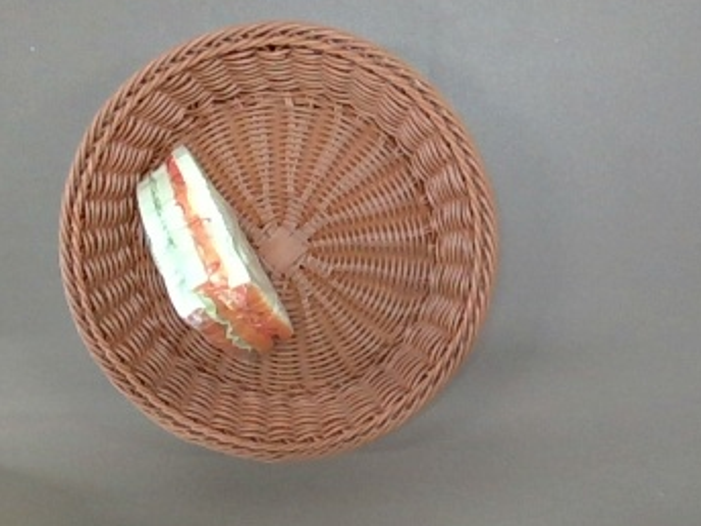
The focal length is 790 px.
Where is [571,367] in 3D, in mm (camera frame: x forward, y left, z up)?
(594, -168, -80)

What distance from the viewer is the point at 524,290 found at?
0.59 m

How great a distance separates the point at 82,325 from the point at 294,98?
0.702 ft

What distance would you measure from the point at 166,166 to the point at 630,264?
0.34 meters

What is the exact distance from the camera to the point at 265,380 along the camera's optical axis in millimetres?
585

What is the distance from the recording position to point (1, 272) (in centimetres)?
59.7

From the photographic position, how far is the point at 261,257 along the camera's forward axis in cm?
57.2

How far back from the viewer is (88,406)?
1.987 ft

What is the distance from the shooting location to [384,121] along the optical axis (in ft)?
1.84

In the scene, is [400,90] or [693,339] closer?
[400,90]

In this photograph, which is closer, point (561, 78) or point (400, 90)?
point (400, 90)

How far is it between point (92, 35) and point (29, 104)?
68 mm

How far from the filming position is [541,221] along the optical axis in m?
0.58

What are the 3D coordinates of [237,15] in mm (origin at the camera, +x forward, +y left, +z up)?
(574, 79, 173)

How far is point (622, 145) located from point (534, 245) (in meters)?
0.09

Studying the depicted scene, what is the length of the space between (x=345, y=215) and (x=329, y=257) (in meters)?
0.03

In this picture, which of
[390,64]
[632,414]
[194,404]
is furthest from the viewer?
[632,414]

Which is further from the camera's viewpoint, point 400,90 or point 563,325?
point 563,325

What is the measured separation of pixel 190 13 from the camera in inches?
22.62

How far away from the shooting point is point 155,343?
576 mm

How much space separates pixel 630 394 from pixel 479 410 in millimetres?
116

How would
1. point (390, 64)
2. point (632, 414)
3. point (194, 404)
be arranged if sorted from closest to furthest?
point (390, 64)
point (194, 404)
point (632, 414)

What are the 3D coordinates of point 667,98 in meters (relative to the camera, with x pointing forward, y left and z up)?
(0.573, -0.227, 0.116)
